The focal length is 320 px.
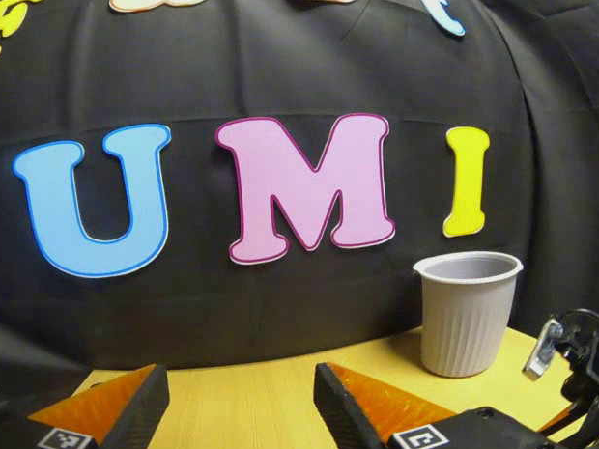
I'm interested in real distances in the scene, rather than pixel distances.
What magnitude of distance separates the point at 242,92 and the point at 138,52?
214 mm

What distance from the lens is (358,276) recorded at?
63.7 centimetres

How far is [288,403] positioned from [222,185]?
1.615 feet

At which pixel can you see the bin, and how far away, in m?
(465, 315), 0.496 m

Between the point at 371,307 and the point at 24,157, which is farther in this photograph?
the point at 371,307

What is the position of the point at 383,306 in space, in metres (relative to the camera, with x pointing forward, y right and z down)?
(0.671, 0.198, 0.208)

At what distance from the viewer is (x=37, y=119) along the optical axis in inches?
15.34

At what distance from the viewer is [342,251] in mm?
610

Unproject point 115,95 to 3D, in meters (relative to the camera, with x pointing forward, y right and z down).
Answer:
(0.427, -0.308, -0.266)

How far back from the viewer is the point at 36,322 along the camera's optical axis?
461 mm

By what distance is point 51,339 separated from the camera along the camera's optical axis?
47.8 cm

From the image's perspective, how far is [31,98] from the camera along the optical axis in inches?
14.81

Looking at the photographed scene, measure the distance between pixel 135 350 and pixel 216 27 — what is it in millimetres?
769

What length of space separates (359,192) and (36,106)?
0.656 metres

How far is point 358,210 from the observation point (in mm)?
589

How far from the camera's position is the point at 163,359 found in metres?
0.569

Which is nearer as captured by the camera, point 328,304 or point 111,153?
point 111,153
